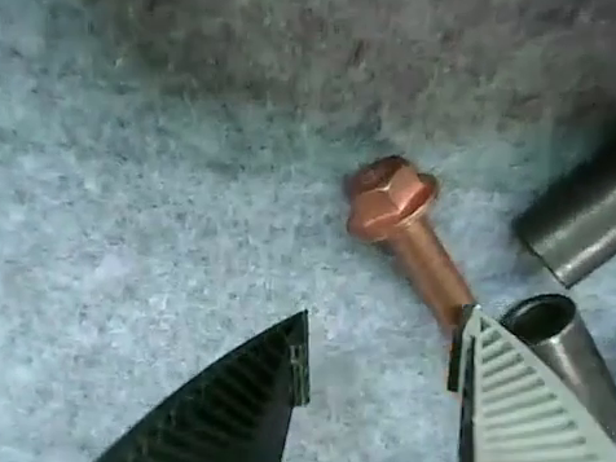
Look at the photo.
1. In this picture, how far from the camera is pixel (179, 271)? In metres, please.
0.125
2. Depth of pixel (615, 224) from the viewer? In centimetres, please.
10.5
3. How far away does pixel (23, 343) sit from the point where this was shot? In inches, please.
5.3
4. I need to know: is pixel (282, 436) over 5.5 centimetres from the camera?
yes
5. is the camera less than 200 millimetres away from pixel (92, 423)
yes
